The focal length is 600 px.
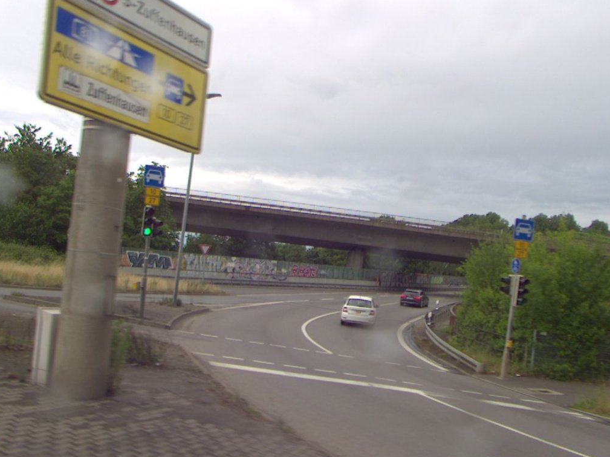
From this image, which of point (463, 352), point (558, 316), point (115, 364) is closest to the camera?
point (115, 364)

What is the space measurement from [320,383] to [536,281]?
33.2ft

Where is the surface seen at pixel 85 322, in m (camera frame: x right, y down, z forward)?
(-2.34, 0.96, 6.18)

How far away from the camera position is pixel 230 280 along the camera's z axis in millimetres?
57536

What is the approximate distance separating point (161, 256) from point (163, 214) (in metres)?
8.07

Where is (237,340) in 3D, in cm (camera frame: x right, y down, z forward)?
(-193, 307, 1676)

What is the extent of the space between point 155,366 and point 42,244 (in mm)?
38754

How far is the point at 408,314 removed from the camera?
41736 mm

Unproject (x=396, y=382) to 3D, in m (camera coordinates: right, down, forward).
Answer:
(2.02, 3.28, 13.00)

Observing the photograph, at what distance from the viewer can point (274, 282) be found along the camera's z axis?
62.7 meters

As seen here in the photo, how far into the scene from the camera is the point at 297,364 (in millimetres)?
13186

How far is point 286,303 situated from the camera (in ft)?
123

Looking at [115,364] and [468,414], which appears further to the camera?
[468,414]

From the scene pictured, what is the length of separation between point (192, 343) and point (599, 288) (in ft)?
42.6

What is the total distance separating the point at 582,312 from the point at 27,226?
125 ft

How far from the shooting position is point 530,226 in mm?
17941

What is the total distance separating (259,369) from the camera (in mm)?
11515

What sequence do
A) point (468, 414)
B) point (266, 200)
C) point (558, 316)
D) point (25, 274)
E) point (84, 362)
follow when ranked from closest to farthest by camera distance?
point (84, 362) → point (468, 414) → point (558, 316) → point (25, 274) → point (266, 200)

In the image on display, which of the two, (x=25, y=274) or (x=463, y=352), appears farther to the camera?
(x=25, y=274)

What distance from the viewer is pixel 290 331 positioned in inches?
869

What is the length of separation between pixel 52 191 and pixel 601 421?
4216cm

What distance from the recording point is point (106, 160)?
1711 centimetres

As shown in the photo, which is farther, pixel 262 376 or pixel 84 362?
pixel 262 376
